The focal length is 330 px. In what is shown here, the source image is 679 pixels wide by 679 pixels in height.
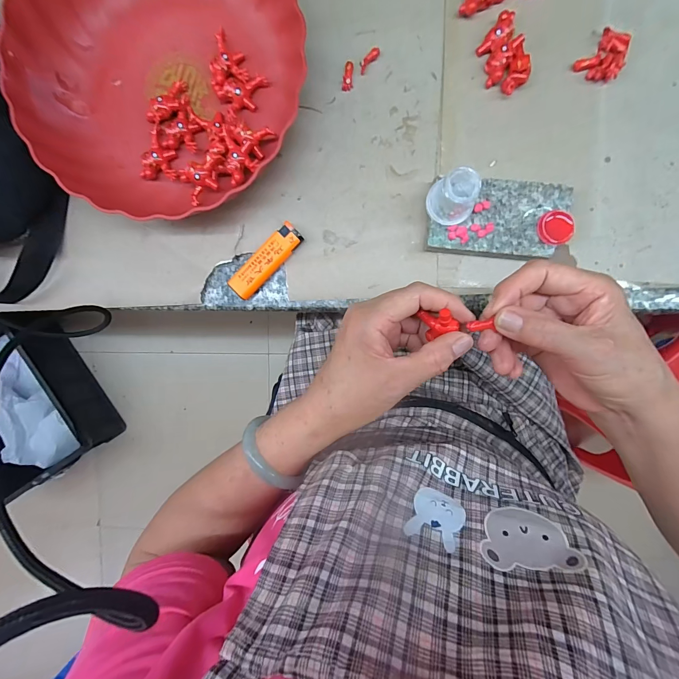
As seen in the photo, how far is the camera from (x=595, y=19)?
28.1cm

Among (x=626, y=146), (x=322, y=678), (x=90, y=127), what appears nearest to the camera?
(x=322, y=678)

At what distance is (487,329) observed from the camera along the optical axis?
216 millimetres

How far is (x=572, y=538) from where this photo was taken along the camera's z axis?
0.193 meters

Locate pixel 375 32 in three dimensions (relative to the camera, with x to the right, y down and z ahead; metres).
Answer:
(0.032, -0.273, 0.298)

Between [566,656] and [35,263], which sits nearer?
[566,656]

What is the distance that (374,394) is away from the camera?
21.7cm

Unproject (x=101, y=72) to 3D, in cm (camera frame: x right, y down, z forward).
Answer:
(-22.8, -25.6, 32.0)

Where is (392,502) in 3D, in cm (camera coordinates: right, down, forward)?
(3.4, 10.5, 21.5)

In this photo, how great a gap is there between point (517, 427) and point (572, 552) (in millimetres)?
209

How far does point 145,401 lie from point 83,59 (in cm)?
104.0

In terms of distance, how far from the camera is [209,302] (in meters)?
0.326

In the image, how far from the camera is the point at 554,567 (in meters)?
0.179

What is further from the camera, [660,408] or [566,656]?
[660,408]

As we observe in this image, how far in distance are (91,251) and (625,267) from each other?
500mm

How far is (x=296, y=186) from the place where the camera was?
31.0cm

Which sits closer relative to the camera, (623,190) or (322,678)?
(322,678)

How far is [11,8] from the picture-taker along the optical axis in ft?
0.889

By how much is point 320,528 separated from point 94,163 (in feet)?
1.198

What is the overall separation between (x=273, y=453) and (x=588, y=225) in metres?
0.324

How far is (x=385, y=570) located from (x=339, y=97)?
1.198ft

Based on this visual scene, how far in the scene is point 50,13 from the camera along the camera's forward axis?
0.946ft

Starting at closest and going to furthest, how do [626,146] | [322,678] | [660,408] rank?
[322,678]
[660,408]
[626,146]
